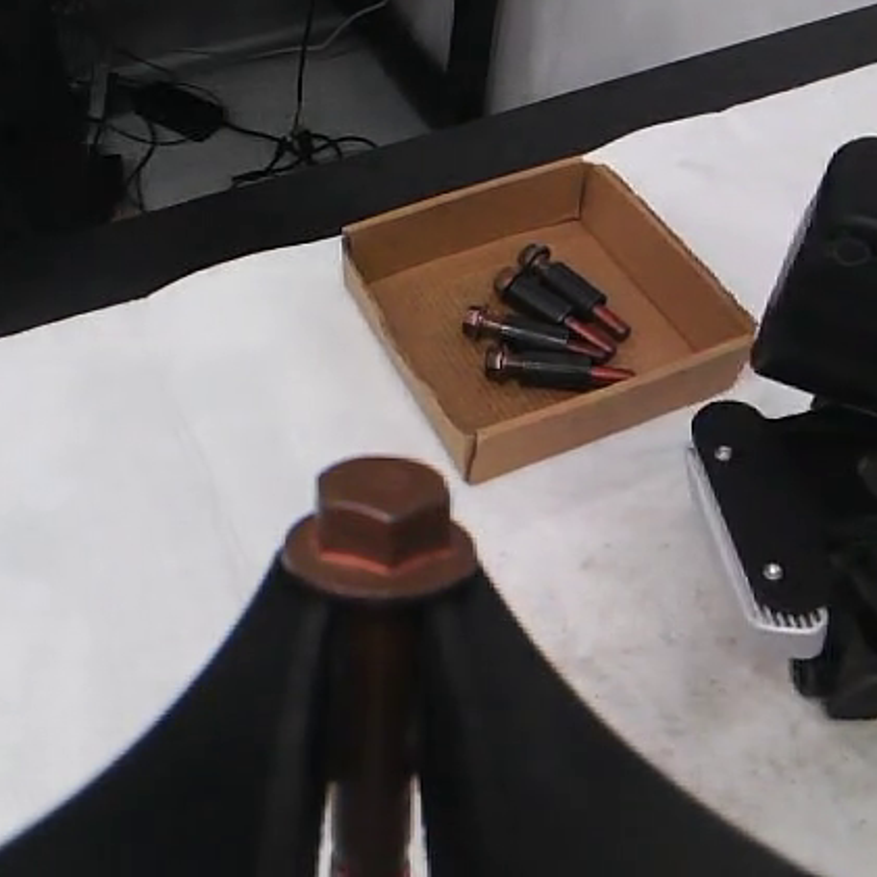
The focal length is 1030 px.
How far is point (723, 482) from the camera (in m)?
0.32
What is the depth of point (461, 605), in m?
0.10
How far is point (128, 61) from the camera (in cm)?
212.3
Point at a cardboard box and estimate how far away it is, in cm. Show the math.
Pixel: (426, 261)
Edge pixels: (395, 361), (691, 254)
Size in pixels = √((691 − 395)² + (361 − 254)²) = 315 px
True size ≈ 16.5 cm
Distance from the camera = focal length × true size / size in pixels = 1030 × 16.5 / 315 = 54.0 cm
